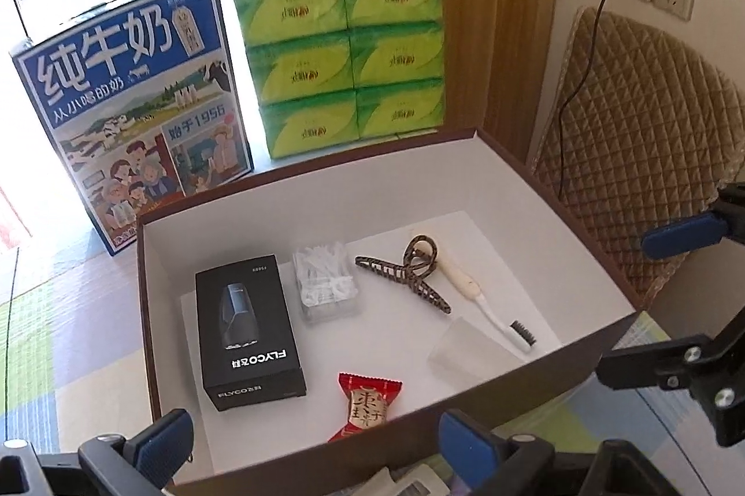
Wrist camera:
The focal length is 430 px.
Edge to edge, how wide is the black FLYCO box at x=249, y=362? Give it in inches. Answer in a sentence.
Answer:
The black FLYCO box at x=249, y=362 measures 3.1 inches across.
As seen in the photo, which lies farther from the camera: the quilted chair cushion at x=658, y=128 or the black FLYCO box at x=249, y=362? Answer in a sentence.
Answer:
Of the quilted chair cushion at x=658, y=128 and the black FLYCO box at x=249, y=362, the one farther from the camera is the quilted chair cushion.
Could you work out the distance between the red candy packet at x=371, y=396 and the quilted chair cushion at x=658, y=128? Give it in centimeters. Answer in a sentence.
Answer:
Measured point to point, the red candy packet at x=371, y=396 and the quilted chair cushion at x=658, y=128 are 75.6 centimeters apart.
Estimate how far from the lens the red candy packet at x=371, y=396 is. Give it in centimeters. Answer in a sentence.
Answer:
The red candy packet at x=371, y=396 lies at roughly 33.6 centimeters from the camera.
